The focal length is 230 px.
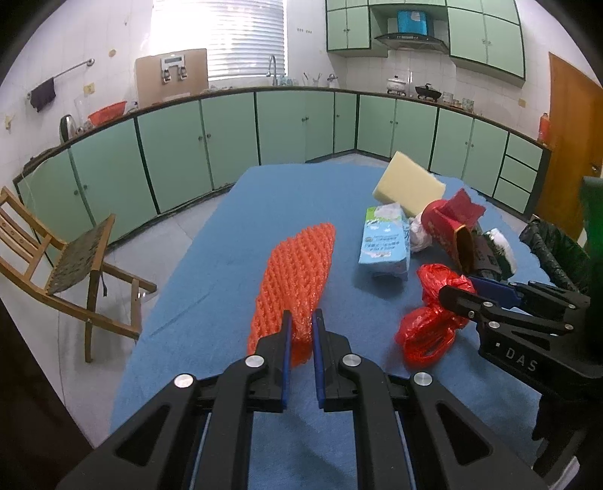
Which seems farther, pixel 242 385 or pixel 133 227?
pixel 133 227

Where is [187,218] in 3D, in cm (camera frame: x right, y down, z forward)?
(-75.0, -25.1, 136.5)

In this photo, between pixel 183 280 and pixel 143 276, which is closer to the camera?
pixel 183 280

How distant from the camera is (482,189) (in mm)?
1613

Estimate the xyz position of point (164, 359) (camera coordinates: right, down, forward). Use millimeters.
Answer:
(-119, 90, 161)

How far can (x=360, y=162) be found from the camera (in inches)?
86.68

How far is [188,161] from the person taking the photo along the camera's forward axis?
129.0cm

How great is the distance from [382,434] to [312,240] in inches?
5.84

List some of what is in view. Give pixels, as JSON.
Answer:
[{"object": "orange foam net sleeve", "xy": [297, 271]}, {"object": "wooden folding chair", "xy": [68, 264]}, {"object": "black trash bag", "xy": [554, 252]}]

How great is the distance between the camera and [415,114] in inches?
68.73

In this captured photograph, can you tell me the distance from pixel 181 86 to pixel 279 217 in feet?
5.16

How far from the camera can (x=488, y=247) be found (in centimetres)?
17.7

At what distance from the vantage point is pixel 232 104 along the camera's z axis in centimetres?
128.5

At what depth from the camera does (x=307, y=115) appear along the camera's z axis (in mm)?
1763

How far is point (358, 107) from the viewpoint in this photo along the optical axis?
7.016 feet

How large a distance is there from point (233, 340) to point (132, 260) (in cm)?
125.0

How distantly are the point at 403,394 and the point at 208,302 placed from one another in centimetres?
20.1

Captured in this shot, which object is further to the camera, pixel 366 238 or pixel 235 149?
pixel 235 149
